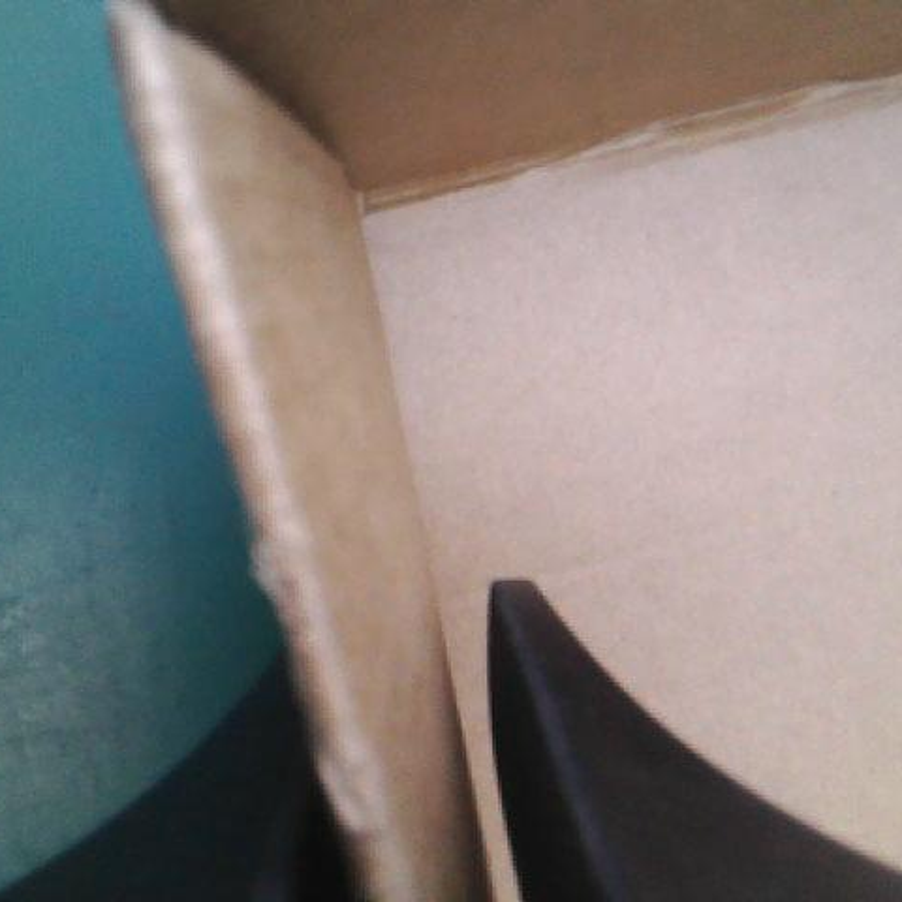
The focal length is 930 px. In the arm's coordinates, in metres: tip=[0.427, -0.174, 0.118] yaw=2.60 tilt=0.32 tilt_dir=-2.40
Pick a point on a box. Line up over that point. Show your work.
Box: pixel (621, 305)
Where the gripper would land: (403, 566)
Gap right in the image ≈ 0.038 m
Gap up in the image ≈ 0.045 m
Image right, in the arm's axes = (cos(yaw), sin(yaw)) = (cos(2.60), sin(2.60)) = (-0.857, 0.516)
Image up, in the arm's axes = (-sin(yaw), cos(yaw)) = (-0.516, -0.857)
Move = gap right × image right + gap up × image up = 0.038 × (-0.857, 0.516) + 0.045 × (-0.516, -0.857) = (-0.056, -0.019) m
Goal = tip + move = (0.427, -0.174) + (-0.056, -0.019) = (0.371, -0.193) m
Distance to move = √((-0.056)² + (-0.019)²) = 0.059 m
Already lined up (within 0.02 m)? 0.059 ≥ 0.02, so no
